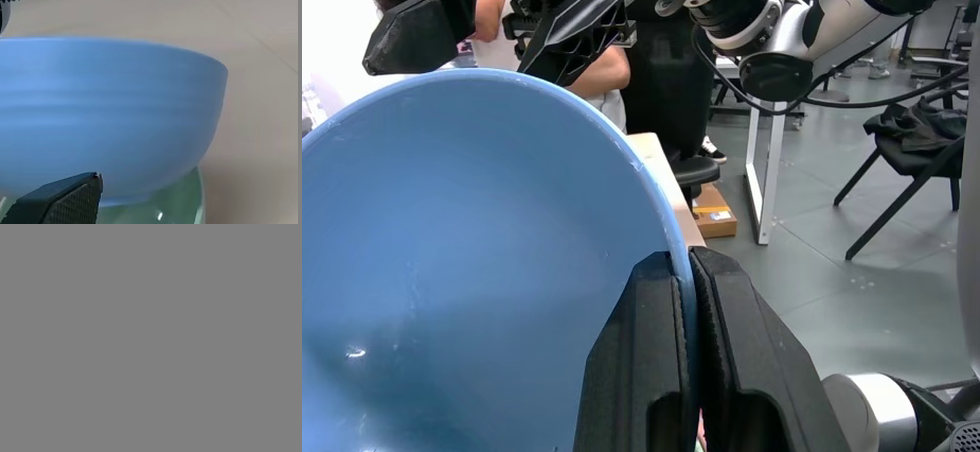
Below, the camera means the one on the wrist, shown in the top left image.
What's the range from the camera to the point at 275,40? I need it in cm.
Approx. 51.8 centimeters.

What's the depth to the point at 126,149? I need it in cm.
Approx. 16.9 centimeters.

So is the point at 90,96 further from the camera than 20 centimeters, would you say? Return a boolean.
False

What is the distance between the point at 90,96 and the point at 291,208, measured point to point? I need it in cm.
Approx. 22.9 centimeters.

Which of the point at 291,208 and the point at 1,122 is at the front, depth-wise?
The point at 1,122.

